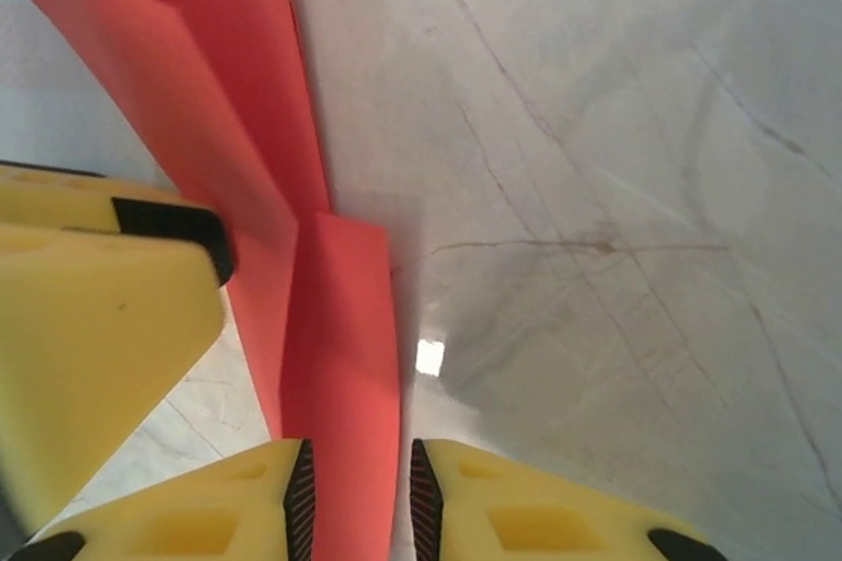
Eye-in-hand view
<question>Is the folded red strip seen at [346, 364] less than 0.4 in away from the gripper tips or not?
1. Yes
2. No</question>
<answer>2</answer>
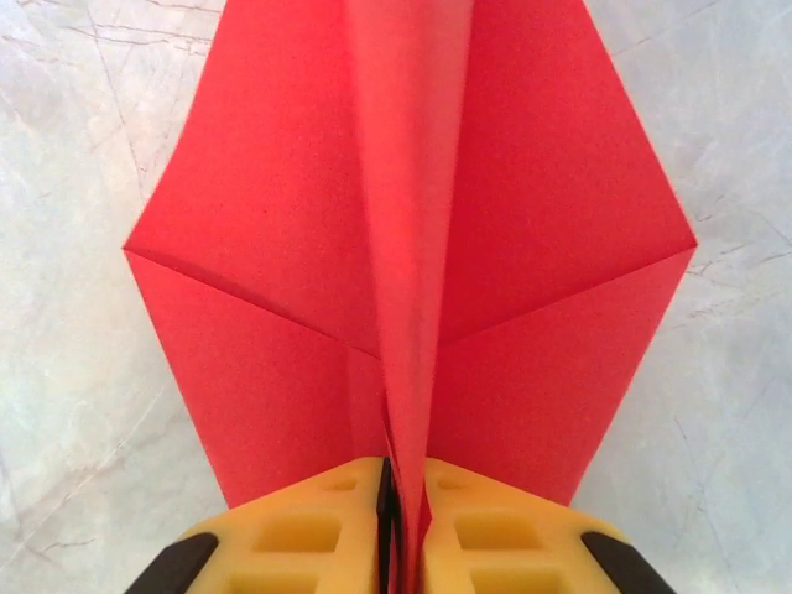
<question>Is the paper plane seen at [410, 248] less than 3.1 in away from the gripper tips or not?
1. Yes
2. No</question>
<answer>1</answer>
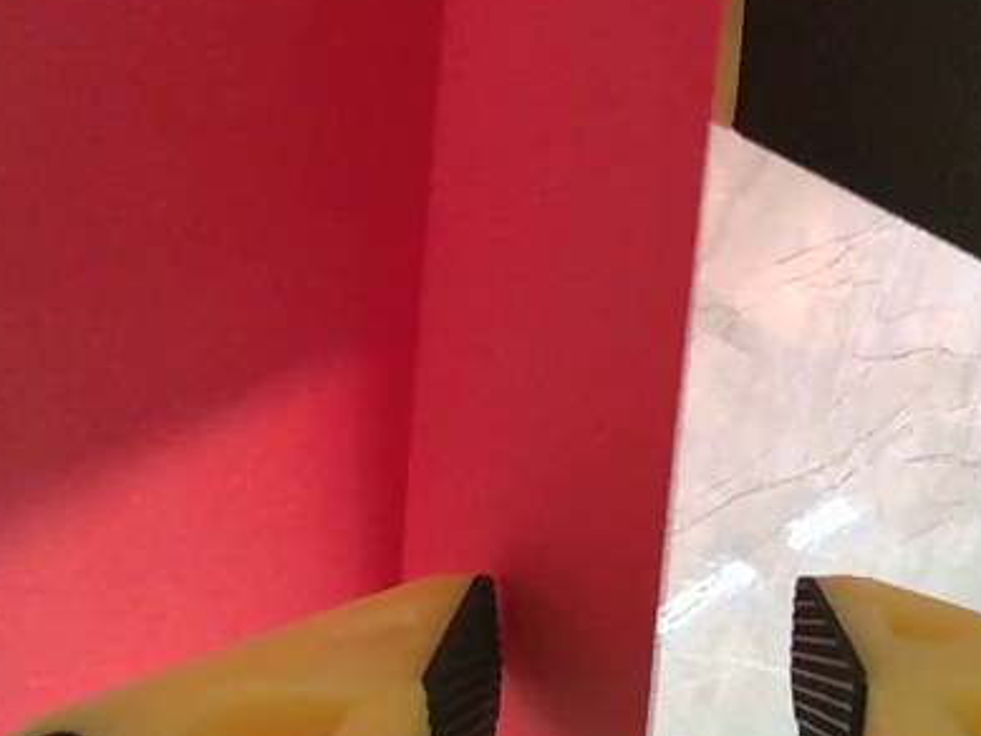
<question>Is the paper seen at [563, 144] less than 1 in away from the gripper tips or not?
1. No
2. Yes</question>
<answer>1</answer>
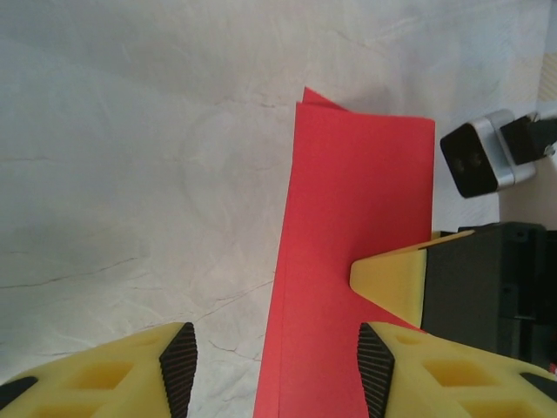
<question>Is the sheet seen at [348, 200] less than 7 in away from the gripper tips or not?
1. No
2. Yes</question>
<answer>2</answer>
